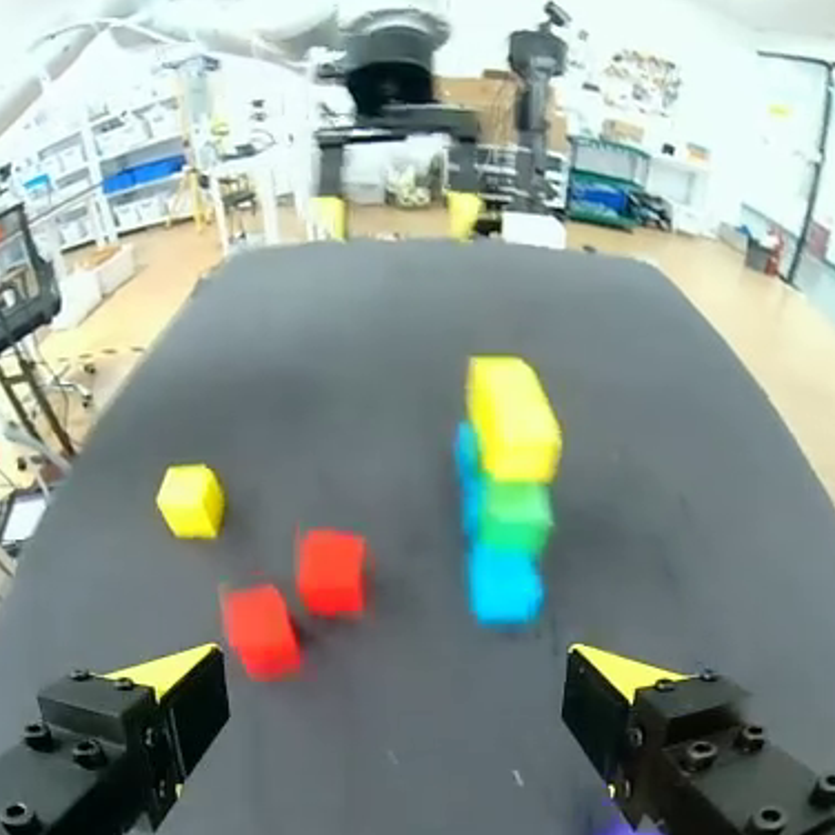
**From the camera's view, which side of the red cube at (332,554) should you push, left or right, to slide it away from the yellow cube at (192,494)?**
left

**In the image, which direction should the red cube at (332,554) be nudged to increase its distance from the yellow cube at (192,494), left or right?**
right

